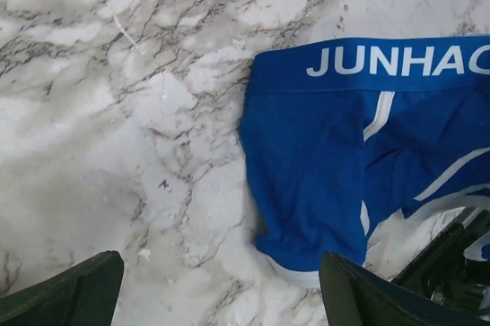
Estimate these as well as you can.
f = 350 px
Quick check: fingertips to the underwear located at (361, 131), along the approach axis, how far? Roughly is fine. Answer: The underwear located at (361, 131): 0.10 metres.
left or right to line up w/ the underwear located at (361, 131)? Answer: Right, that's it.
